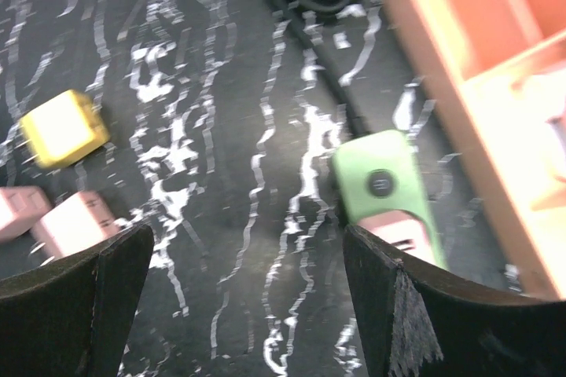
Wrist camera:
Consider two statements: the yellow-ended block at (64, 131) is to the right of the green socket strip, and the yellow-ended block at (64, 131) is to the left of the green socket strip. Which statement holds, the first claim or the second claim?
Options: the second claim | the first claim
the second claim
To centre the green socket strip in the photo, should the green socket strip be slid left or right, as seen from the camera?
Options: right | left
left
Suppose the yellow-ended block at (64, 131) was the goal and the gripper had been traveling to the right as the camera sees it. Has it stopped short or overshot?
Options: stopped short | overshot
overshot
